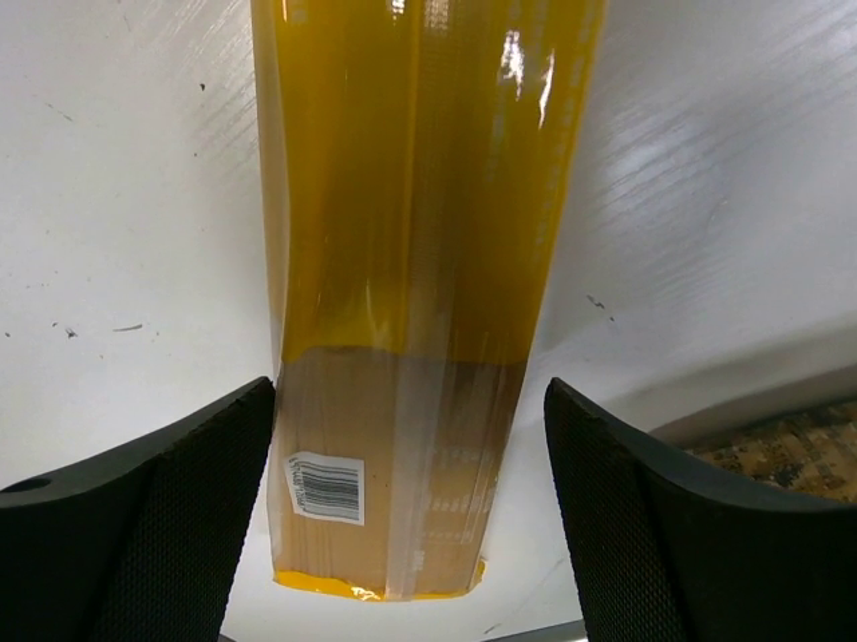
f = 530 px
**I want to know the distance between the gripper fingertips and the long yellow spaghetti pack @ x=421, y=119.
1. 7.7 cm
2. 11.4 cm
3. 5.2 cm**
1. 7.7 cm

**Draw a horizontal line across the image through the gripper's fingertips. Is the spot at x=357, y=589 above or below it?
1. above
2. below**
2. below

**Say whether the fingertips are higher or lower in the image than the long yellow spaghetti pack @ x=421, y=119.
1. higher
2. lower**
2. lower

